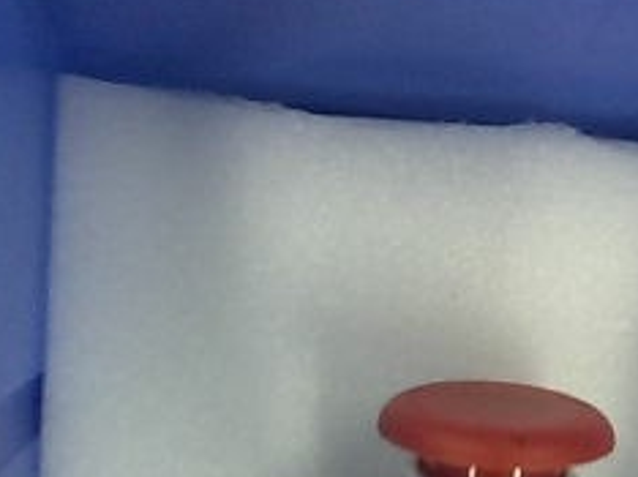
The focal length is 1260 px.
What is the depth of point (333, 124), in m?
0.227
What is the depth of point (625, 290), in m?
0.235
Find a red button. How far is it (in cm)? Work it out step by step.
Position in the image: (486, 437)
Edges: (385, 438), (614, 438)
Apparent span = 614 - 385 = 229 px
Actual span: about 3.8 cm
Depth = focal length * actual span / apparent span = 1260 * 3.8 / 229 = 20.9 cm
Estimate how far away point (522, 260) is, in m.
0.233
